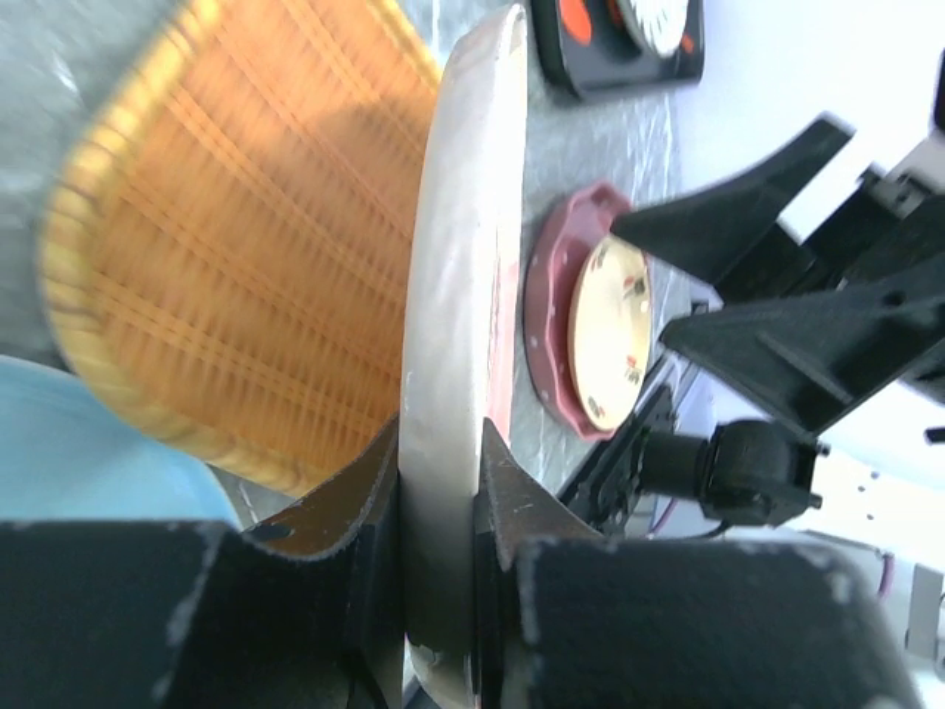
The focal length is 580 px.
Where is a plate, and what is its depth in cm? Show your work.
Position in the image: (612, 321)
Endpoints: (609, 237), (609, 430)
Size in the image = 430 - 237 = 193 px
Actual size ≈ 15.1 cm
Distance = focal length * actual size / size in the image = 580 * 15.1 / 193 = 45.4 cm
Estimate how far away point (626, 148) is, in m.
0.517
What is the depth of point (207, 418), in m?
0.192
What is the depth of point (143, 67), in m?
0.172
